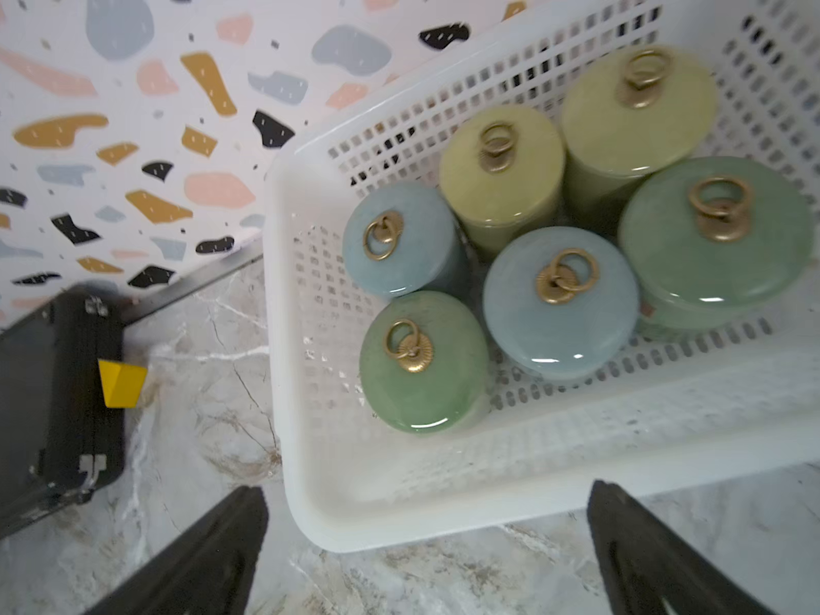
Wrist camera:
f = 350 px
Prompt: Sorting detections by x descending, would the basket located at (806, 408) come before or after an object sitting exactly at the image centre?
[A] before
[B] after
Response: [A] before

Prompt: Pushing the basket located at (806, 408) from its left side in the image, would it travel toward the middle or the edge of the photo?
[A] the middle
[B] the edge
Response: [B] the edge

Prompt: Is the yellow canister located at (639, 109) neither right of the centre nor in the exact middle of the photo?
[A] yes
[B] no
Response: [B] no

